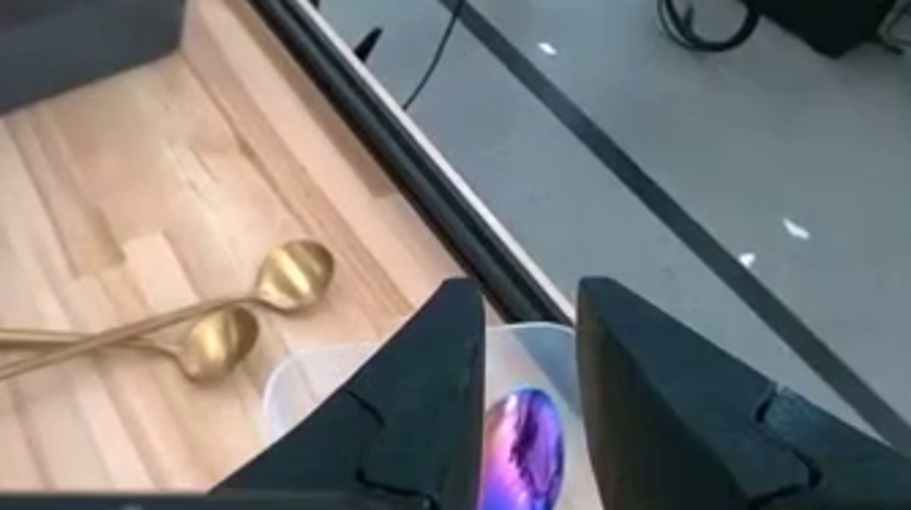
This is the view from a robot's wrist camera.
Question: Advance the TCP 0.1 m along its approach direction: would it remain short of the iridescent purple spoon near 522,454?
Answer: Yes

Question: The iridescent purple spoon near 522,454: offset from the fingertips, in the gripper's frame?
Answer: 0.016 m right / 0.185 m down / 0.202 m forward

